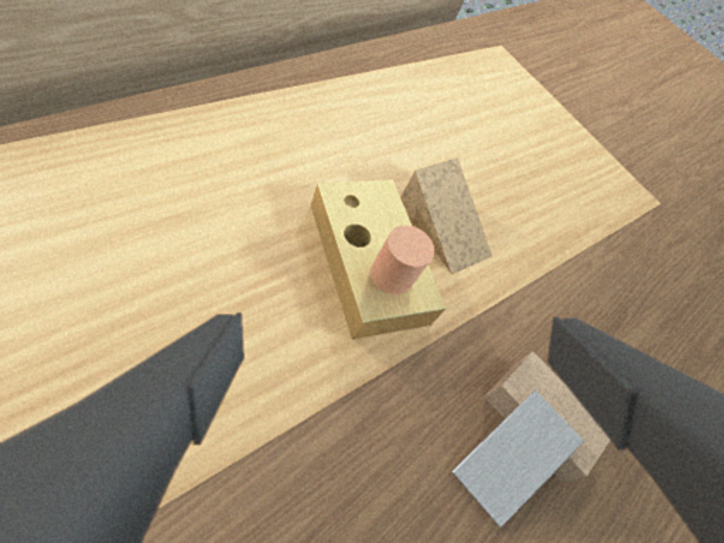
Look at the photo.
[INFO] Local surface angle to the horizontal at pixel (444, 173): 26 degrees
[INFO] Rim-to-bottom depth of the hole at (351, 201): 0.6cm
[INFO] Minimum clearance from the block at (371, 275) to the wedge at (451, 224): 1.6cm
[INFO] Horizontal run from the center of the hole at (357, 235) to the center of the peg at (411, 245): 3.9cm
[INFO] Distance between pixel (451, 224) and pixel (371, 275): 10.3cm
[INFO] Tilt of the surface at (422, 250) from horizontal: 0 degrees
